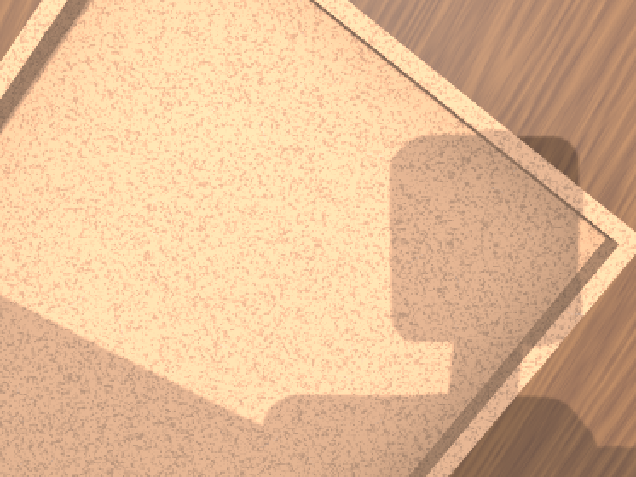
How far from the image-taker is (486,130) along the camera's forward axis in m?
0.231

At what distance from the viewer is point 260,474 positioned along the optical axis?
0.259m

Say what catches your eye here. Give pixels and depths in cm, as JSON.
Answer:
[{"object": "tray", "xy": [173, 312], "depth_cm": 25.5}]

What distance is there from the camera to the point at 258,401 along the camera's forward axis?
25.7cm

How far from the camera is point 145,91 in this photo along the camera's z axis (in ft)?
0.812

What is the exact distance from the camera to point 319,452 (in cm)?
25.7

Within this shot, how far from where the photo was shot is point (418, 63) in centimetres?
23.0

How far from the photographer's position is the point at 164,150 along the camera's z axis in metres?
0.249

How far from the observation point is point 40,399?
26.0 cm
